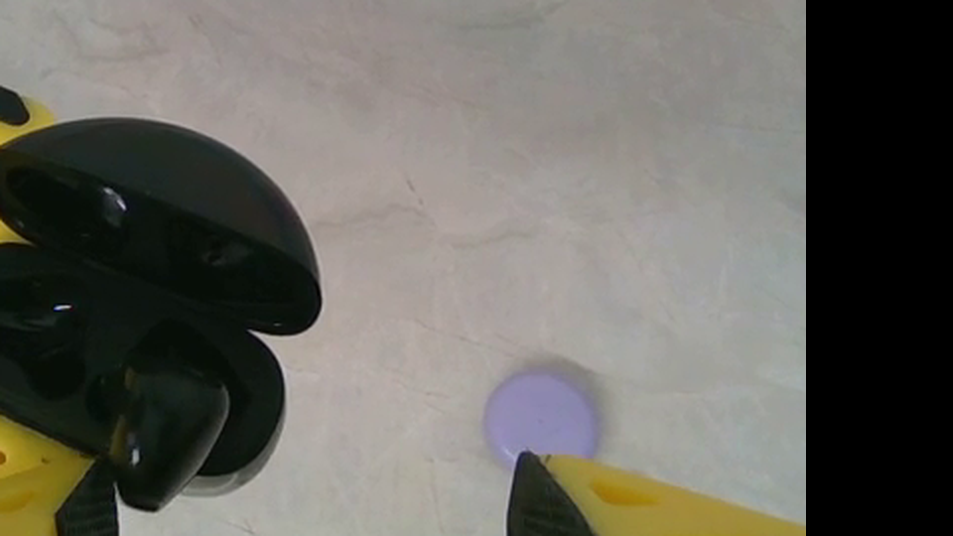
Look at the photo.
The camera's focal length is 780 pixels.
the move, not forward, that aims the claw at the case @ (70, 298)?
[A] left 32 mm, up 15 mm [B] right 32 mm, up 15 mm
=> A
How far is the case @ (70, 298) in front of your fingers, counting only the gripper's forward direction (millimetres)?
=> 19 mm.
